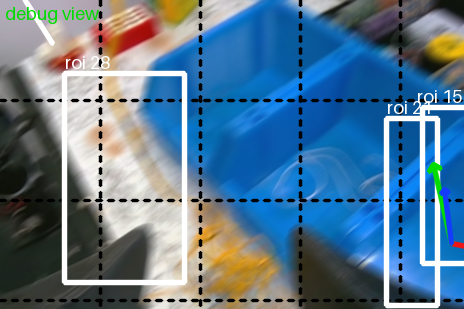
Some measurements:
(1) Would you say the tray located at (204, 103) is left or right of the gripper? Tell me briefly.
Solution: Looks like left.
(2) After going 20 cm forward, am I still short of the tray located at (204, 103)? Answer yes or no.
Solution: yes
